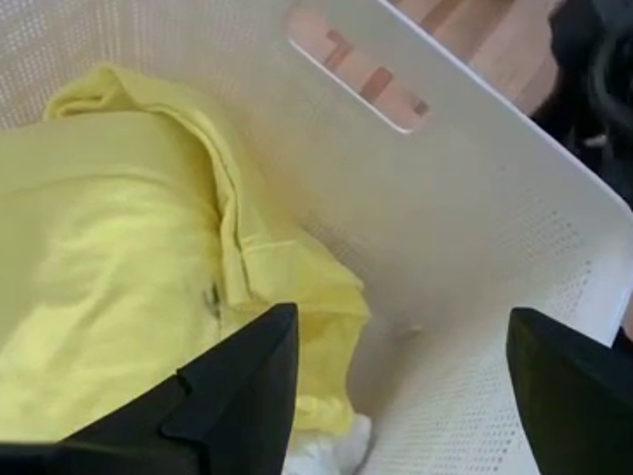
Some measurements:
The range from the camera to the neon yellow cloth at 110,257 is 23.8 centimeters.
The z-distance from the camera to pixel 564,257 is 25.5 centimeters.
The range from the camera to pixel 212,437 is 6.1 centimeters.
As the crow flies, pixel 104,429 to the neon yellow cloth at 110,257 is 18.6 centimeters.
